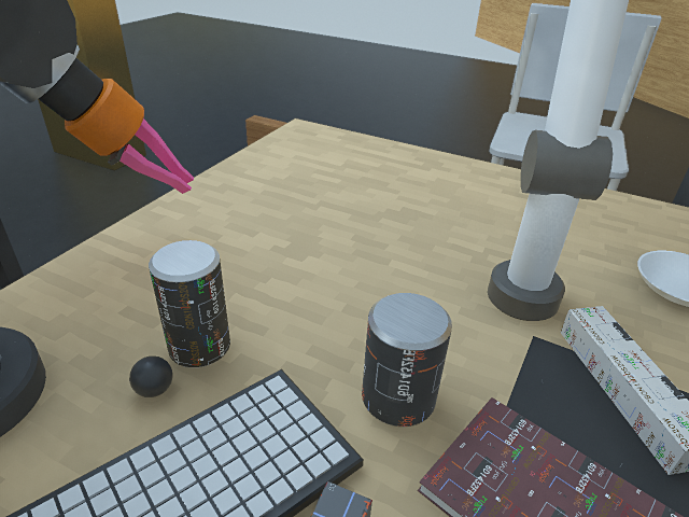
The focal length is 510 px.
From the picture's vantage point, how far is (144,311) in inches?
23.88

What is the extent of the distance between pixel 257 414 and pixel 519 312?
32.9 cm

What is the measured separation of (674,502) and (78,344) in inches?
23.46

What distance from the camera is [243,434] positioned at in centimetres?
45.6

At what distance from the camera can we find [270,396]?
494mm

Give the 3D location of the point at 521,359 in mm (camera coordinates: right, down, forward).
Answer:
(196, 111, 567)

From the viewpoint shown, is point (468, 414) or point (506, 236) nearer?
point (468, 414)

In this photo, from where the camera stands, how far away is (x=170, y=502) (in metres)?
0.403

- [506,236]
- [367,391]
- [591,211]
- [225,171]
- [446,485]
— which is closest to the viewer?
[446,485]

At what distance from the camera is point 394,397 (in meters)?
0.462

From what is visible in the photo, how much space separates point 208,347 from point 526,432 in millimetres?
319

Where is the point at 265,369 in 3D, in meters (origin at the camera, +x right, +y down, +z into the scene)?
(-0.083, 0.117, 0.540)

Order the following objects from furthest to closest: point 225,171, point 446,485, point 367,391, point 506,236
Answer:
point 225,171, point 506,236, point 367,391, point 446,485

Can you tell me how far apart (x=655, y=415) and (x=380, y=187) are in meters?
0.542

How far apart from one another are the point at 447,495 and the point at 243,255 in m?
0.414

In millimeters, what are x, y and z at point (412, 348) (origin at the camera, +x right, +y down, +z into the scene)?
(57, 74, 425)

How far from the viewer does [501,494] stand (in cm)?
42.1

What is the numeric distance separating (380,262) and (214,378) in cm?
28.2

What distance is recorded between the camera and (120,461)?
430mm

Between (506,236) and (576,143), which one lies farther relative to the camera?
(506,236)

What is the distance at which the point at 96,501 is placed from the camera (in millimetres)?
401

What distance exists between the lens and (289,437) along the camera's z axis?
45.5cm
